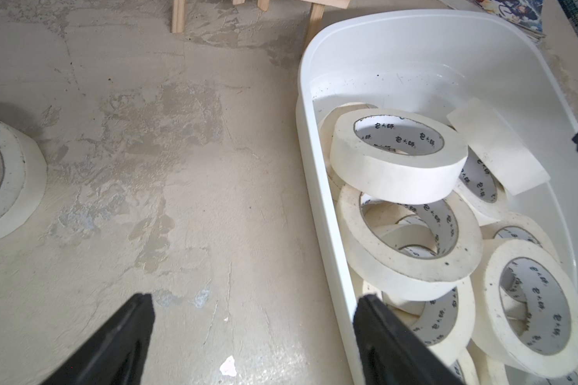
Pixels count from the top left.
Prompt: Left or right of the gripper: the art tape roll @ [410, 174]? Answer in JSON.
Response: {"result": "right"}

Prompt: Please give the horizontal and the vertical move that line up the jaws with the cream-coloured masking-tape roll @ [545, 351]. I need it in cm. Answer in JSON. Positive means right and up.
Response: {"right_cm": 26.3, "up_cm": -16.6}

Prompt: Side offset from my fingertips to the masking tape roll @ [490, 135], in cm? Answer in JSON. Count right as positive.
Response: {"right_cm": 29.2}

